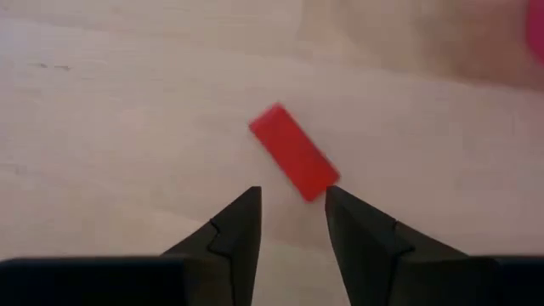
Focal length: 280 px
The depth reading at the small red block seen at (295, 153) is 134 mm.
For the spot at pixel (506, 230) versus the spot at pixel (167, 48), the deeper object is the spot at pixel (167, 48).
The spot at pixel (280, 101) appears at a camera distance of 142 mm.
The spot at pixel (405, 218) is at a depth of 123 mm.
